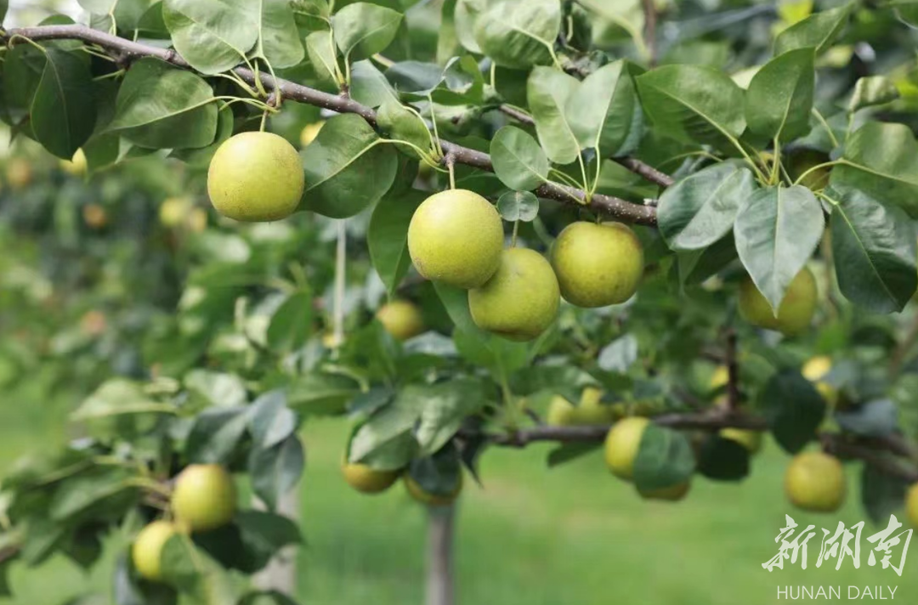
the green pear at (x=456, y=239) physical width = 7.9cm
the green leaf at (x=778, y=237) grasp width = 6.6cm
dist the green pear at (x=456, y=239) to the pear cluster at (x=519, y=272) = 7.9cm
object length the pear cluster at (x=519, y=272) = 19.3cm
